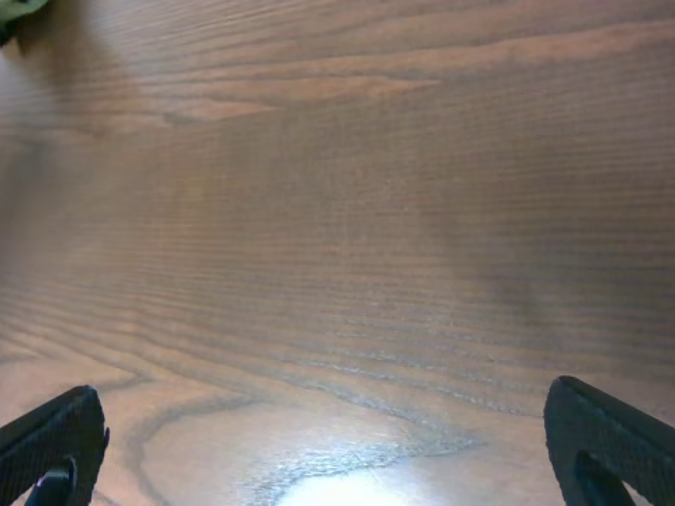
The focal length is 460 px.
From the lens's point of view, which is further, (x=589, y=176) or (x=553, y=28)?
(x=553, y=28)

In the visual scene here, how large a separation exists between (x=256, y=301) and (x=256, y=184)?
2.91 inches

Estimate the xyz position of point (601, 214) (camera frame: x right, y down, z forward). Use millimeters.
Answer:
(112, -17, 200)

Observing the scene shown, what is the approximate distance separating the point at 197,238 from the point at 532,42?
0.219 m

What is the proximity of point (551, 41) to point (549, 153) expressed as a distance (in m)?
0.062

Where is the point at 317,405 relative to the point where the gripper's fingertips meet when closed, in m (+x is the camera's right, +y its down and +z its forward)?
(-0.005, 0.041, 0.132)

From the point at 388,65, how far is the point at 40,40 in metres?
0.409

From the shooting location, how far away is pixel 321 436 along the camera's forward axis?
22.1cm

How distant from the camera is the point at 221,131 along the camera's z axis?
0.308 meters

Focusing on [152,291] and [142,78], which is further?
[142,78]

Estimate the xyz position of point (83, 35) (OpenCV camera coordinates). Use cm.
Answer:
(-24.5, -21.0, 42.3)

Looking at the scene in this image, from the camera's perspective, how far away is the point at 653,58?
20.9 cm

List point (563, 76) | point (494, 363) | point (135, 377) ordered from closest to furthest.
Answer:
point (494, 363), point (563, 76), point (135, 377)

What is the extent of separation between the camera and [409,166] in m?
0.243

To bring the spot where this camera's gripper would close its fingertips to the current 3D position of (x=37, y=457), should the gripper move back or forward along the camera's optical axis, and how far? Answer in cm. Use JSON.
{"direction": "back", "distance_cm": 2.1}

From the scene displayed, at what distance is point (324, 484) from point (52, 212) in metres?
0.308

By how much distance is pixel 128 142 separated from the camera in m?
0.347

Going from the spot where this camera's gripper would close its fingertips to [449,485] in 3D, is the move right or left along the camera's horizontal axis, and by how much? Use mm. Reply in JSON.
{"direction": "right", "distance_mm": 52}

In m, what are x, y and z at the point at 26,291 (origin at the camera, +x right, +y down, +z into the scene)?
(-0.248, 0.031, 0.349)

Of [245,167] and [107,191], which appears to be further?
[107,191]

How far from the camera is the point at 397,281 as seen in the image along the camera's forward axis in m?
0.228

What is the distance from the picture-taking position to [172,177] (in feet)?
1.034

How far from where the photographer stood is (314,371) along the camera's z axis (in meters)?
0.232

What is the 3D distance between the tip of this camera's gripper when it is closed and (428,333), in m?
0.129

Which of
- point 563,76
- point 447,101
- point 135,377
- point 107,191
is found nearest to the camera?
point 563,76

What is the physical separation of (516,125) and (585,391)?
0.170 metres

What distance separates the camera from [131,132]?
13.72 inches
